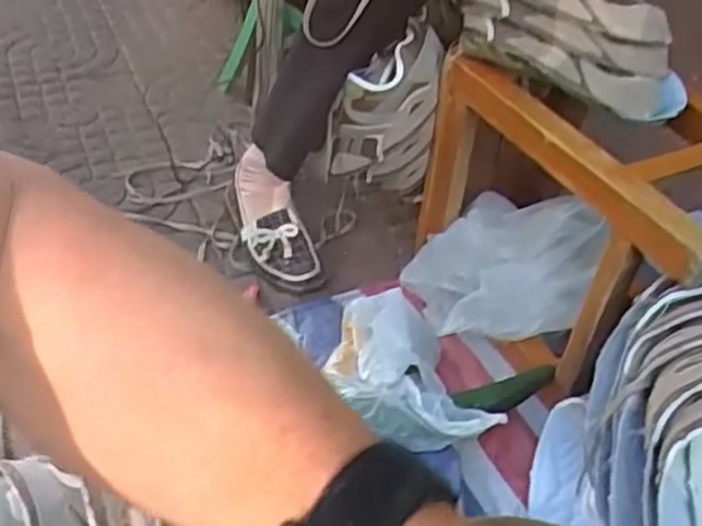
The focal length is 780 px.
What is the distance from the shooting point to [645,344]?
65.7cm

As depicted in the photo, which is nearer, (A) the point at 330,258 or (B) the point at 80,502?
(B) the point at 80,502

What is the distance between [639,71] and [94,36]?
1.151 meters

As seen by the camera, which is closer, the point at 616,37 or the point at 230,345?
the point at 230,345

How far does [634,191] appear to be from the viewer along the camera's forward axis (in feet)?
2.316

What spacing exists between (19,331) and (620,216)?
585mm

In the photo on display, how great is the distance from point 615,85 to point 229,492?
659 millimetres

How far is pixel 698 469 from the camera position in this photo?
23.22 inches

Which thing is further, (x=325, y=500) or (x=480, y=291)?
(x=480, y=291)

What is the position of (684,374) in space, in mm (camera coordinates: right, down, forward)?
(254, 85, 592)

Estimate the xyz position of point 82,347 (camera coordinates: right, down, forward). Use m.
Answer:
(-0.077, 0.024, 0.227)

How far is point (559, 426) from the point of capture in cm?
77.8

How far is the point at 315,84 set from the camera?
0.934m

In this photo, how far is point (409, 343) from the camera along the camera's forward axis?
897mm

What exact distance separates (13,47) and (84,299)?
1.328 m

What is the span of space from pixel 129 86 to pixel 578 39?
2.994 feet

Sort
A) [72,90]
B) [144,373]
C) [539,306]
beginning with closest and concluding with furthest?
[144,373] → [539,306] → [72,90]

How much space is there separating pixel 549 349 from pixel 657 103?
0.979 feet

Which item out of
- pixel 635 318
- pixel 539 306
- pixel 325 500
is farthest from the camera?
pixel 539 306

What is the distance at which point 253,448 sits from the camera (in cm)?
21.0

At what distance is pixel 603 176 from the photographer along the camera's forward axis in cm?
71.2

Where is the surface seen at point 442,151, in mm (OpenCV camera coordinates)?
(109, -133, 931)

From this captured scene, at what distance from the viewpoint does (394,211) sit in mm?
1181
